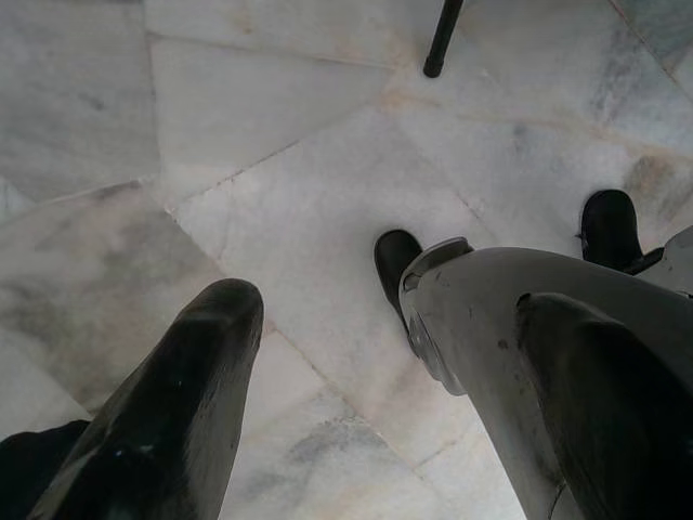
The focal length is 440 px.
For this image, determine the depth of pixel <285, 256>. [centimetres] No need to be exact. 63 centimetres
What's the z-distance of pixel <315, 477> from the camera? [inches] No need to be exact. 27 inches
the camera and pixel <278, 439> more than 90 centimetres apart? No
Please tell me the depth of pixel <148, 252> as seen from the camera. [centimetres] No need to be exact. 64 centimetres
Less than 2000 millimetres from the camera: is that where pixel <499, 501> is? Yes
